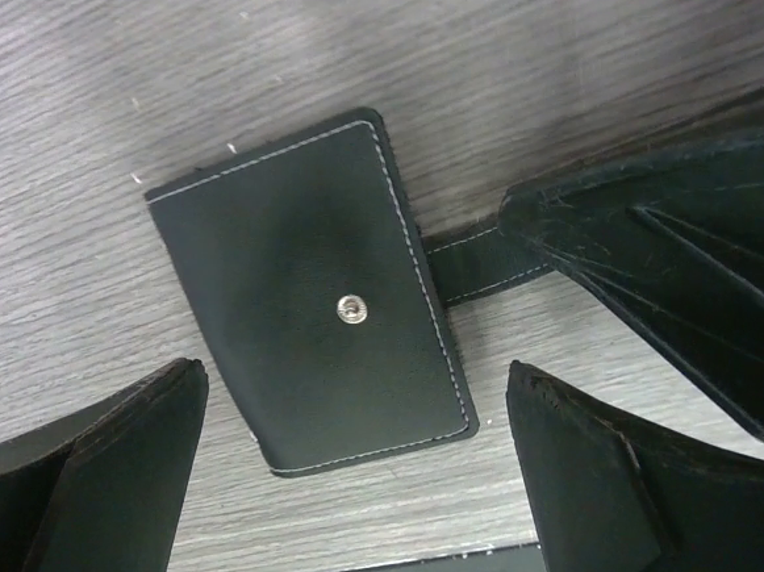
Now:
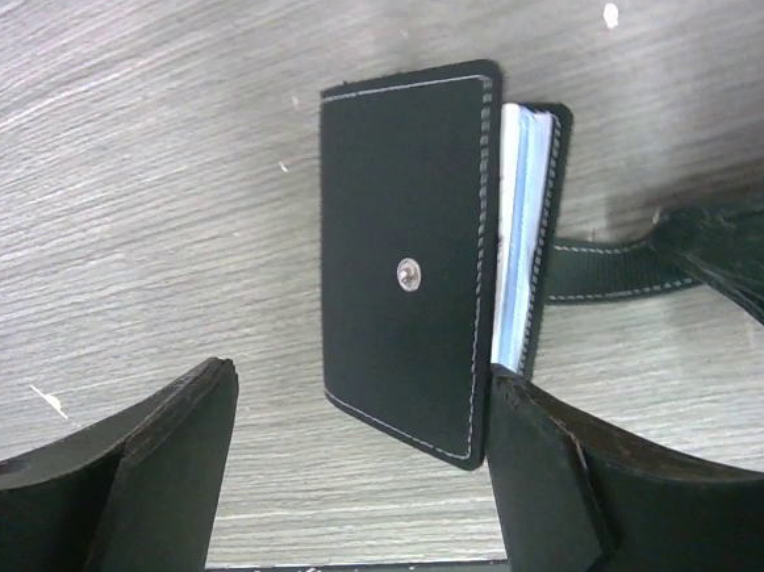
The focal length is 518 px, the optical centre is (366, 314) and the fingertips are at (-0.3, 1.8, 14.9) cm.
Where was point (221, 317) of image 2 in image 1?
[101, 346]
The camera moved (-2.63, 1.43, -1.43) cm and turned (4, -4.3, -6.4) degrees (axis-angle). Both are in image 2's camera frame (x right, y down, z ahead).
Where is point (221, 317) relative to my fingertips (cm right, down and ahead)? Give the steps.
Match in image 1: (101, 346)
Lens distortion: small
Corrected for the turn = (101, 346) rotated by (-4, 4.3, 6.4) degrees = (143, 354)
Parallax in x = 143 - 221 = -78 px
Pixels from centre = 143 - 366 = -223 px
Depth = (focal length * move right - pixels from centre * move ahead) / parallax = (518 * (-2.63) - (-223) * (-1.43)) / (-78) = (-1362.34 - 318.89) / (-78) = -1681.23 / (-78) = 21.6 cm
Right of the camera = (x - centre x) * depth / focal length = (221 - 366) * 21.6 / 518 = -6.0 cm
Down from the camera = (y - centre y) * depth / focal length = (317 - 314) * 21.6 / 518 = 0.1 cm
Offset = (right, down, depth) - fingertips = (-6.0, 0.1, 21.6) - (-0.3, 1.8, 14.9) = (-5.7, -1.7, 6.7) cm
Between the fingers? no
